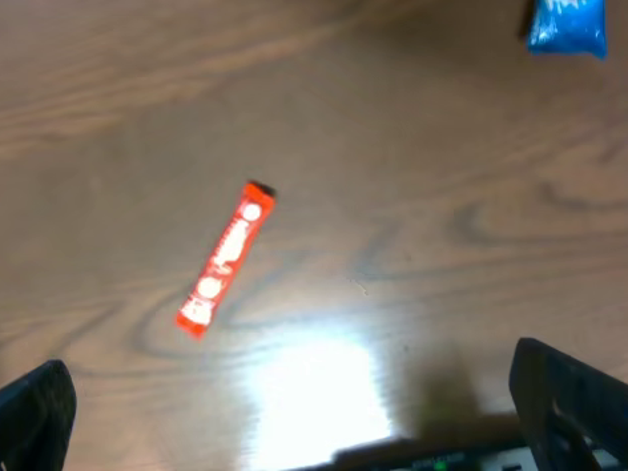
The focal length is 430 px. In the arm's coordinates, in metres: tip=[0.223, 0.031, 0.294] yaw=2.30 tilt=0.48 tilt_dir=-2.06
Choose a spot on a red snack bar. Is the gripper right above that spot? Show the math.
Red snack bar: pixel (254, 206)
Spot straight below the gripper: (340, 272)
Offset right in the picture ≈ -0.078 m
Offset up in the picture ≈ 0.061 m
Picture right, in the arm's axes = (cos(yaw), sin(yaw)) = (cos(2.30), sin(2.30)) = (-0.666, 0.746)
Picture up, in the arm's axes = (-sin(yaw), cos(yaw)) = (-0.746, -0.666)
Move = offset right * picture right + offset up * picture up = -0.078 * (-0.666, 0.746) + 0.061 * (-0.746, -0.666) = (0.006, -0.099) m
Target = tip + move = (0.223, 0.031) + (0.006, -0.099) = (0.229, -0.068) m
Distance to move = sqrt(0.006^2 + (-0.099)^2) = 0.099 m
Lined up (within 0.02 m)? 0.099 >= 0.02, so no
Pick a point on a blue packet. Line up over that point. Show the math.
Blue packet: pixel (568, 23)
Spot straight below the gripper: (340, 272)
Offset right in the picture ≈ 0.176 m
Offset up in the picture ≈ 0.199 m
Picture right, in the arm's axes = (cos(yaw), sin(yaw)) = (cos(2.30), sin(2.30)) = (-0.666, 0.746)
Picture up, in the arm's axes = (-sin(yaw), cos(yaw)) = (-0.746, -0.666)
Move = offset right * picture right + offset up * picture up = 0.176 * (-0.666, 0.746) + 0.199 * (-0.746, -0.666) = (-0.266, -0.001) m
Target = tip + move = (0.223, 0.031) + (-0.266, -0.001) = (-0.043, 0.030) m
Distance to move = sqrt((-0.266)^2 + (-0.001)^2) = 0.266 m
Lined up already (within 0.02 m)? 0.266 >= 0.02, so no
